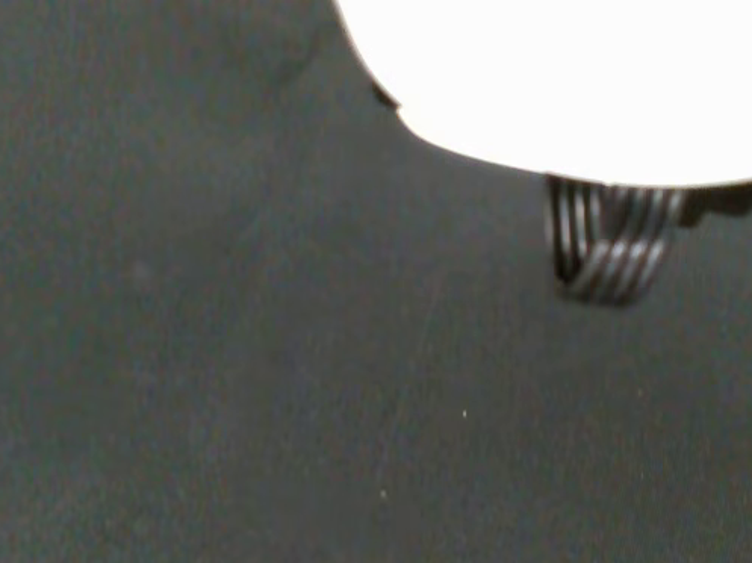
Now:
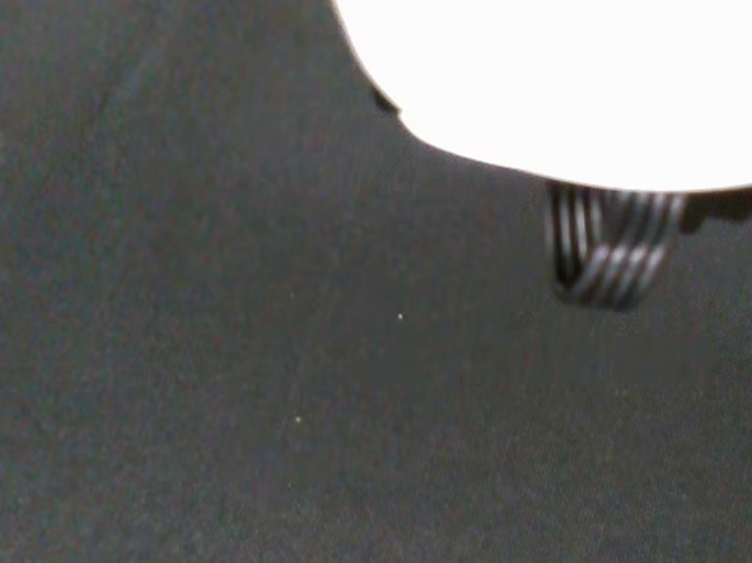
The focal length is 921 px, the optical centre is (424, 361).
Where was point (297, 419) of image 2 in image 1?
[382, 494]
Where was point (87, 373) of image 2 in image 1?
[215, 455]
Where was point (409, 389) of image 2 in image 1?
[471, 470]
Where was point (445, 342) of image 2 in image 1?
[500, 434]
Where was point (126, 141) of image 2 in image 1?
[247, 273]
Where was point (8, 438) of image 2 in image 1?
[151, 507]
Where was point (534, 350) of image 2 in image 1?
[570, 440]
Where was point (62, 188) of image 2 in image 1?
[196, 309]
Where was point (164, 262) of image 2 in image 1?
[276, 368]
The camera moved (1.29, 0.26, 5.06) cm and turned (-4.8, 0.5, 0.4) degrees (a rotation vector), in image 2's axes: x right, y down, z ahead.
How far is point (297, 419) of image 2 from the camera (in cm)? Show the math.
In image 1: (382, 494)
Lens distortion: small
Corrected for the turn = (382, 494) rotated by (4.8, -0.5, -0.4) degrees = (375, 416)
Shift in x = 375 − 297 = 78 px
Pixels from centre = 375 − 424 = -49 px
Depth = (focal length × move right − pixels from centre × move ahead) / shift = (921 × 1.29 − (-49) × 5.06) / 78 = (1188.09 − (-247.94)) / 78 = 1436.03 / 78 = 18.4 cm
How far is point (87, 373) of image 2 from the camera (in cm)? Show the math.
In image 1: (215, 455)
Lens distortion: small
Corrected for the turn = (215, 455) rotated by (4.8, -0.5, -0.4) degrees = (208, 379)
Shift in x = 208 − 87 = 121 px
Pixels from centre = 208 − 424 = -216 px
Depth = (focal length × move right − pixels from centre × move ahead) / shift = (921 × 1.29 − (-216) × 5.06) / 121 = (1188.09 − (-1092.96)) / 121 = 2281.05 / 121 = 18.9 cm
